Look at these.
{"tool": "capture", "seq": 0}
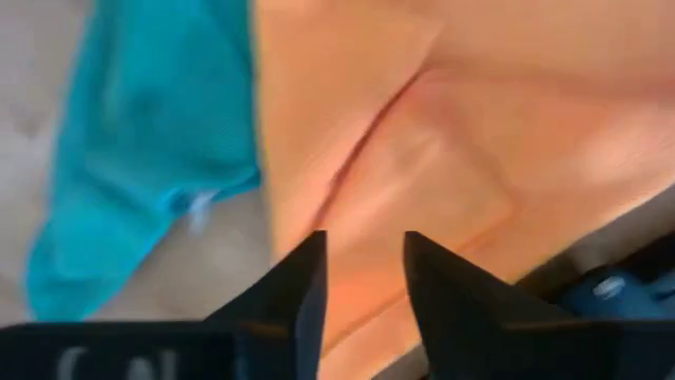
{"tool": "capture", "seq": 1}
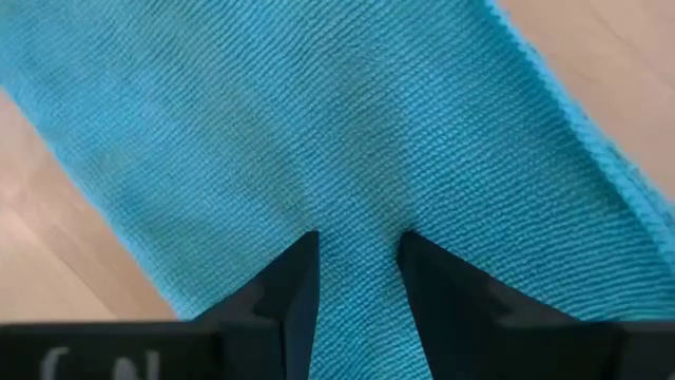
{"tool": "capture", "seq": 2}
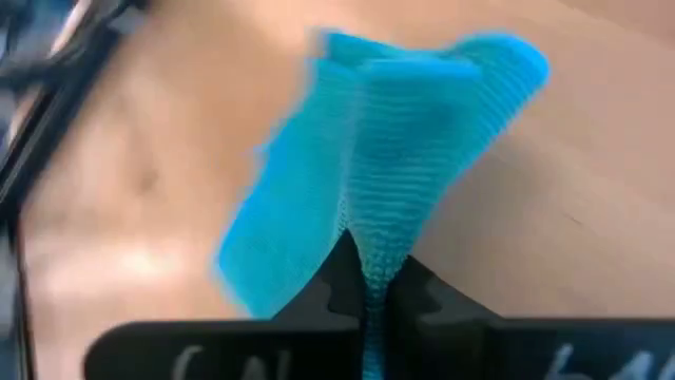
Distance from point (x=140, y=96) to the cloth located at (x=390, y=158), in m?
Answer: 0.324
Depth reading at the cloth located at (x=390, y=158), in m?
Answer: 0.092
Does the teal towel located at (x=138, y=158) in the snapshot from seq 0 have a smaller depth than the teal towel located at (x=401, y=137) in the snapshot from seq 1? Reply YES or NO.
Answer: NO
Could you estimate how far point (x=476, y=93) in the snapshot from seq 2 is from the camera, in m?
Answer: 0.092
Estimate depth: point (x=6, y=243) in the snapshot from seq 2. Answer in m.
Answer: 0.431
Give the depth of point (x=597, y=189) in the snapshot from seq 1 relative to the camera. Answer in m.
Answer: 0.100
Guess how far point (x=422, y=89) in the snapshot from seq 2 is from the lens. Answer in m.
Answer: 0.090
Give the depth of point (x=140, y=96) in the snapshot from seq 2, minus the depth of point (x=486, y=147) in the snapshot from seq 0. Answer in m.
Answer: 0.163
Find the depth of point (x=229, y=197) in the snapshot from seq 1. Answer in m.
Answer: 0.121
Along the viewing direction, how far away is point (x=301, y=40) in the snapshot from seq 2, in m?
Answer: 0.224
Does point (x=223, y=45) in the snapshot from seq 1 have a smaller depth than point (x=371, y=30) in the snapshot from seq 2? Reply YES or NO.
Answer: YES
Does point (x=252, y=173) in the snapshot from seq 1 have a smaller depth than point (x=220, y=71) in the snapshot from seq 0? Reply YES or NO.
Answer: YES
